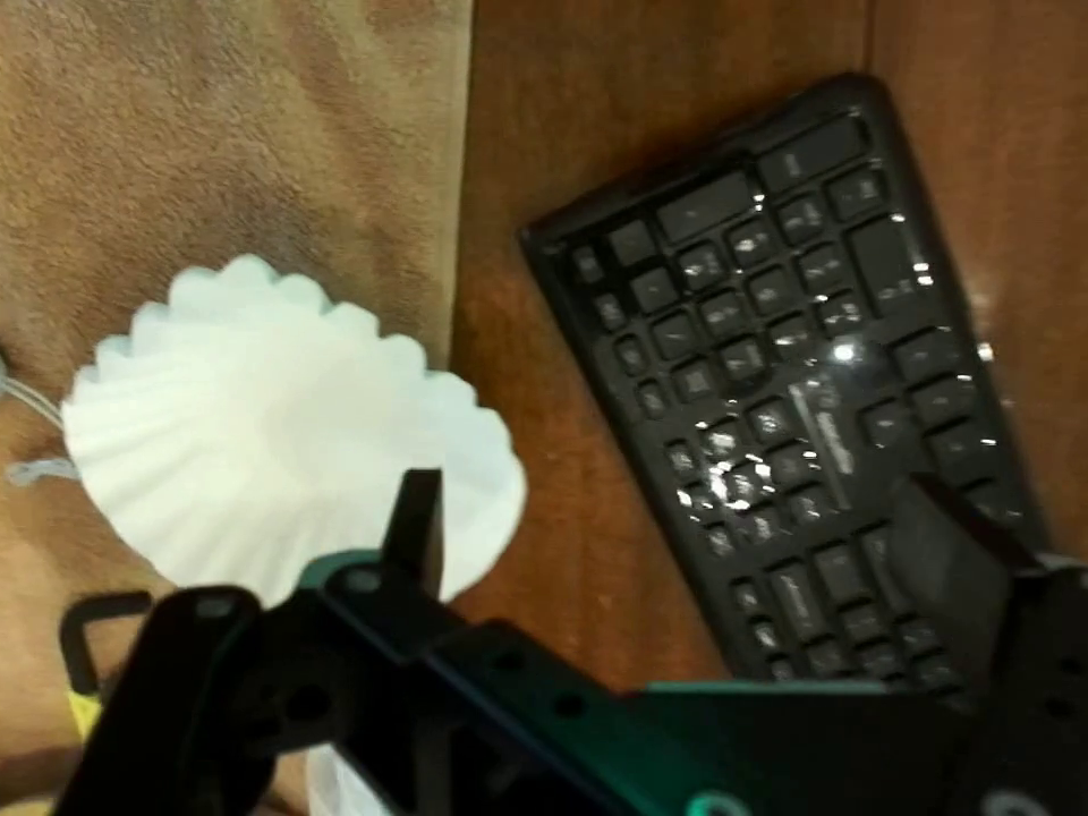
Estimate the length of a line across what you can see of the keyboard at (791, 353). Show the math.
Physical span ≈ 24.2 cm
Edges: (695, 151), (953, 694)
Span in pixels = √((953 − 695)² + (694 − 151)²) = 601 px
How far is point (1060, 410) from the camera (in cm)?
31.9
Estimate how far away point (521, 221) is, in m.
0.33
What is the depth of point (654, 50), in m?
0.30
